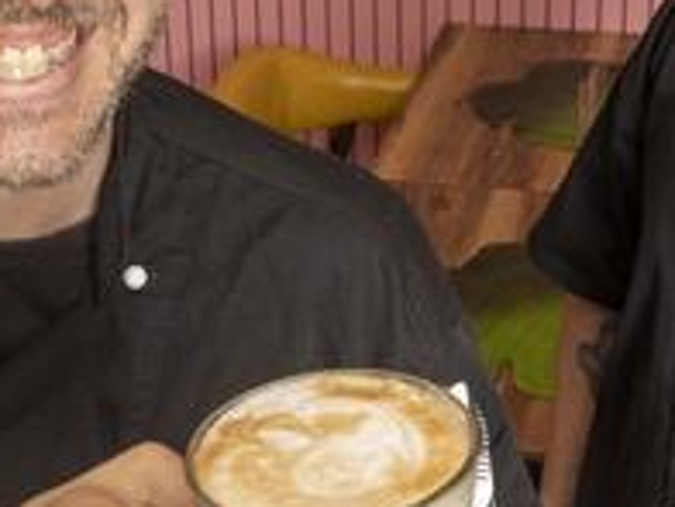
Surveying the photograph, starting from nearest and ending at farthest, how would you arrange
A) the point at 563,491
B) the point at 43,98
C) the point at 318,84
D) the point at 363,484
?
the point at 363,484, the point at 43,98, the point at 563,491, the point at 318,84

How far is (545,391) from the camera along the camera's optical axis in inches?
111

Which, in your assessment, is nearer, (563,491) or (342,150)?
(563,491)

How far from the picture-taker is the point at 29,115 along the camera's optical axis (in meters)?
1.40

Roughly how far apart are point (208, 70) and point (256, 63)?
88 centimetres

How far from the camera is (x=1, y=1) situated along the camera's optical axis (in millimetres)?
1368

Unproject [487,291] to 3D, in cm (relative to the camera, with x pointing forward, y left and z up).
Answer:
(300, -26, -6)

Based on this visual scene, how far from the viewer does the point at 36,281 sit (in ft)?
5.08

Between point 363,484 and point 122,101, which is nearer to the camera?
point 363,484

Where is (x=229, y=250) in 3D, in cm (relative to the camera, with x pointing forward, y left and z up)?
(152, 10, 0)

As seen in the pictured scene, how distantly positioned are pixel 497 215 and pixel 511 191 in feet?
0.38

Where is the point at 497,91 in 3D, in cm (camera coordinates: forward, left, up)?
(401, -37, 38)

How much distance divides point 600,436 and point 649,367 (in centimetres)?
16

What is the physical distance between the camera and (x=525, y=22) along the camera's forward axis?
4.57 metres

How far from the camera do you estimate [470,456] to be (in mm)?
928

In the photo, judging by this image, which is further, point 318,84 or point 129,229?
point 318,84

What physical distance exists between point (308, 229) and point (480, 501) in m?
0.57

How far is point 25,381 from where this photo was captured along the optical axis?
150 centimetres

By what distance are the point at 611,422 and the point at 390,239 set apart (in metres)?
0.79

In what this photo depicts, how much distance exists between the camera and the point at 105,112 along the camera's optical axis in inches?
56.4

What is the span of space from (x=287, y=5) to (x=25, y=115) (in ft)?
11.2

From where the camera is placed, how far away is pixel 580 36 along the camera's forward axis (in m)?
4.44

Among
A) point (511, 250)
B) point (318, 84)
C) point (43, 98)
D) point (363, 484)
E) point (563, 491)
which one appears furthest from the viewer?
point (318, 84)
